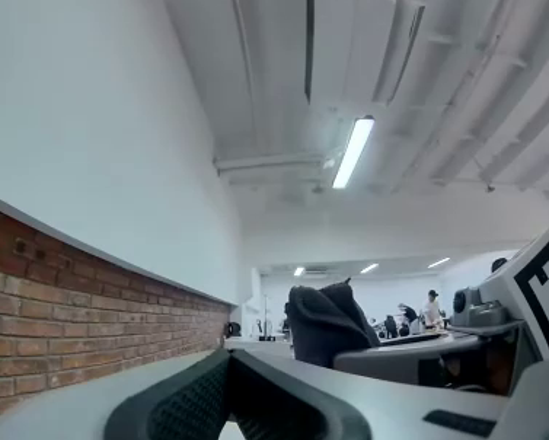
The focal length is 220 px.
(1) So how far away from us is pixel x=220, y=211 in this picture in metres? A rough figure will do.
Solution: ~2.4 m
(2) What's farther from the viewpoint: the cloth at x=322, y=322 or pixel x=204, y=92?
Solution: pixel x=204, y=92
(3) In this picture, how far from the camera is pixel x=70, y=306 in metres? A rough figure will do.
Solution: ~0.5 m
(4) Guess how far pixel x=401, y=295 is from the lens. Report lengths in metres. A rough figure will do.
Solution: ~4.6 m
